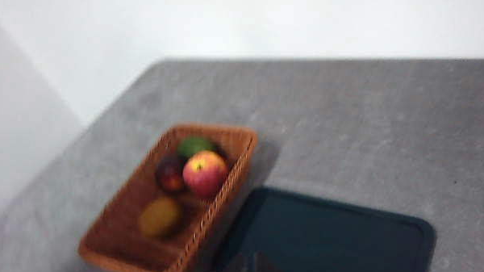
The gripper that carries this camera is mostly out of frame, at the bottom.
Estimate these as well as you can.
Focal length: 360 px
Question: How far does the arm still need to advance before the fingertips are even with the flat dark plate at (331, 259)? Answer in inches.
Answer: To be level with the flat dark plate at (331, 259), the gripper must still advance 11.7 in.

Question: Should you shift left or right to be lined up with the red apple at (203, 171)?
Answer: With the gripper as reference, the red apple at (203, 171) sits to the left.

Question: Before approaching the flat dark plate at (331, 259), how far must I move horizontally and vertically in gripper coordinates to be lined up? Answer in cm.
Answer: The alignment correction needed for the flat dark plate at (331, 259) in gripper coordinates is 10.7 cm right and 19.7 cm down.

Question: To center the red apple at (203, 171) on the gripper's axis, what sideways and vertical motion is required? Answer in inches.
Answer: Aligning the claw with the red apple at (203, 171) in gripper coordinates takes 2.7 in left and 4.6 in down.

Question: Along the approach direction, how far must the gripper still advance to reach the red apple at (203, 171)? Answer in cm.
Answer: The forward distance from the fingertips along the gripper's pointing direction to the red apple at (203, 171) is 41.2 cm.

